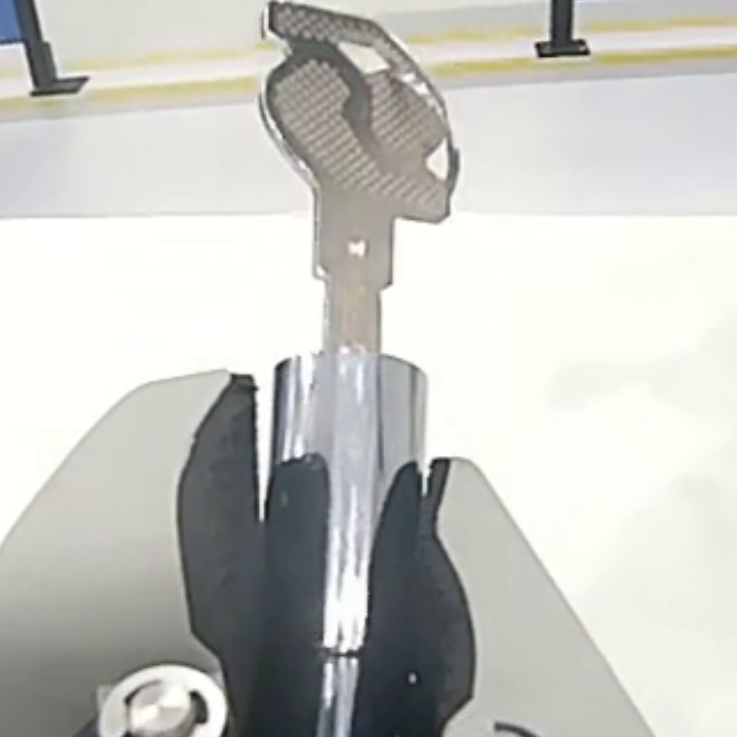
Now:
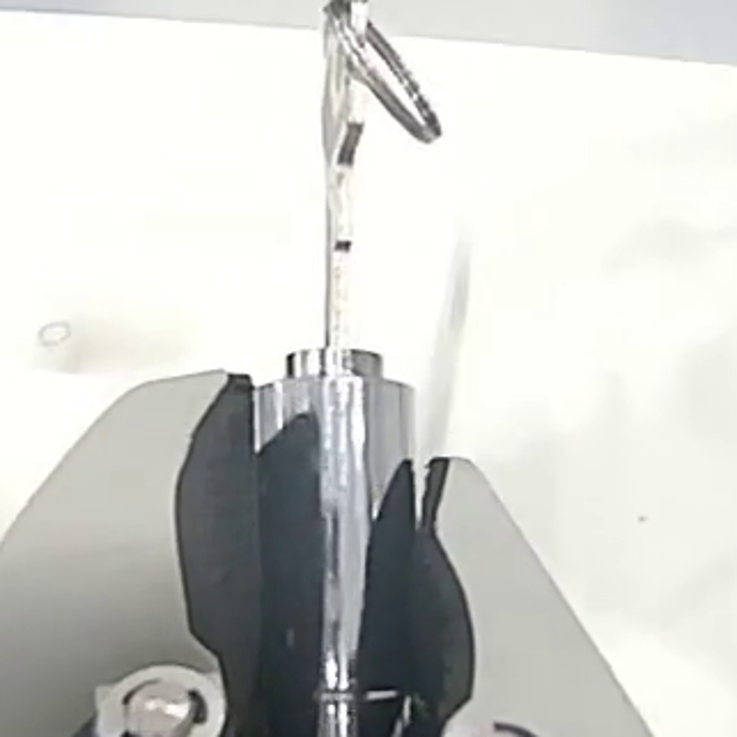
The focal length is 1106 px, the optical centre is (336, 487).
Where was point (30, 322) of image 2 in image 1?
out of view
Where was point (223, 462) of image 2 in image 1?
on the gripper
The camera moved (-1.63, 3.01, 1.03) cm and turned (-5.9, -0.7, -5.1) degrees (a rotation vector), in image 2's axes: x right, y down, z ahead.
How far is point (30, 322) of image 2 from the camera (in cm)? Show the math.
In image 1: out of view, so can't triangulate
Estimated depth ≈ 35.2 cm
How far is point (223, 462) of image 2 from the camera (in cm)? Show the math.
In image 1: it moves with the camera, so can't triangulate
Estimated depth ≈ 11.6 cm
